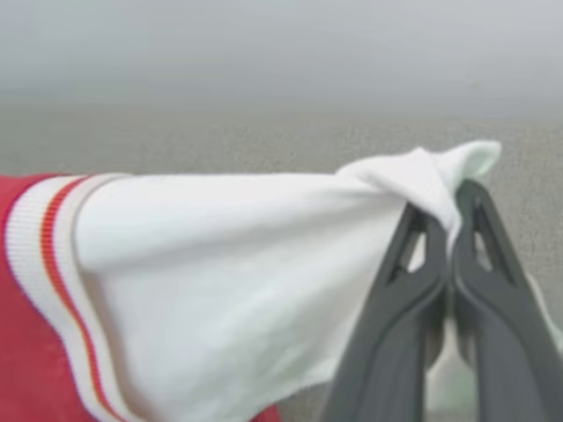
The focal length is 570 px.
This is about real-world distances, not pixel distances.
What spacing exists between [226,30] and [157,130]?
187 mm

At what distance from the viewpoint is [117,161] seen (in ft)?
1.54

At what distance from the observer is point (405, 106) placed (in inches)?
24.52

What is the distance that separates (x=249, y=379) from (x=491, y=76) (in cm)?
50.0

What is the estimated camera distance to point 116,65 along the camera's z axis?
0.71 metres

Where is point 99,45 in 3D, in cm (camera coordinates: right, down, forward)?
(-19.9, -18.9, 69.7)

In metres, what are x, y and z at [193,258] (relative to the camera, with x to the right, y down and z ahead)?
(-0.020, 0.011, 0.145)

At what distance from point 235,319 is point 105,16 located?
59.6 centimetres

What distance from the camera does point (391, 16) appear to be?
0.55 metres

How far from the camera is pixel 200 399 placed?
161 millimetres

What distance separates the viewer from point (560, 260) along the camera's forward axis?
0.30m

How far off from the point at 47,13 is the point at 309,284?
0.65 meters

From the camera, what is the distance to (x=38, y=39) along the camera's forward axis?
721mm

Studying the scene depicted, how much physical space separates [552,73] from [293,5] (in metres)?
0.28

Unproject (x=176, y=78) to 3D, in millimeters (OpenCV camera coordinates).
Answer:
(-117, -155, 695)

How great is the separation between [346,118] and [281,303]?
0.34 m

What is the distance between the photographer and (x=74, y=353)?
167 mm

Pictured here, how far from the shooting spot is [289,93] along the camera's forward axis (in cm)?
66.1
